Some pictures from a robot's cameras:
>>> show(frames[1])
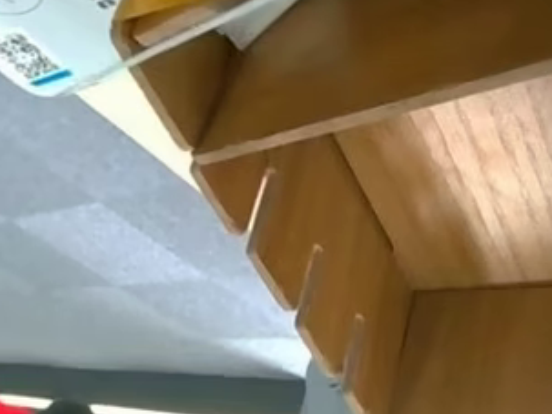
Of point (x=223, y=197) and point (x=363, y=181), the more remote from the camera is point (x=363, y=181).
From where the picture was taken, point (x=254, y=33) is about 19.3 cm away.
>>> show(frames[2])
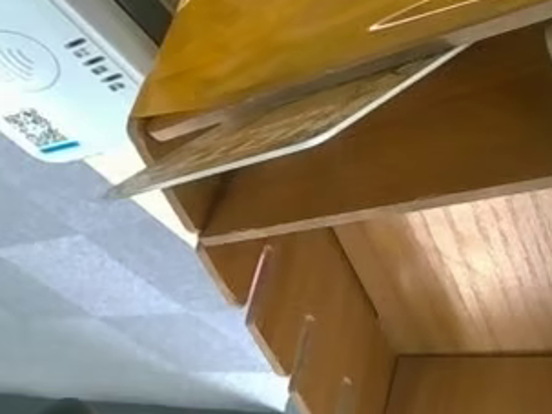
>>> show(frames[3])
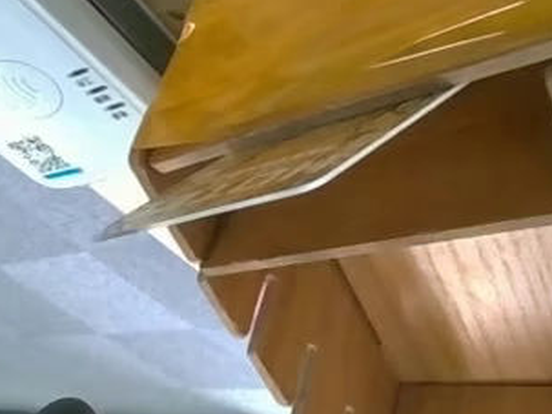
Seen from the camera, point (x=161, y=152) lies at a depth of 18.7 cm.
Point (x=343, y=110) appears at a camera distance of 15.3 cm.
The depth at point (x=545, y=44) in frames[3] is 13.0 cm.
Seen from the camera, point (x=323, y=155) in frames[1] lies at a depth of 22.0 cm.
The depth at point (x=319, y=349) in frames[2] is 23.1 cm.
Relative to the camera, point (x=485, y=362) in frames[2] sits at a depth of 24.2 cm.
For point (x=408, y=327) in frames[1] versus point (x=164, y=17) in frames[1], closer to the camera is point (x=164, y=17) in frames[1].
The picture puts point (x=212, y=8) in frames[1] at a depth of 15.7 cm.
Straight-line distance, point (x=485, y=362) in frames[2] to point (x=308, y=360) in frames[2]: 5.6 cm.
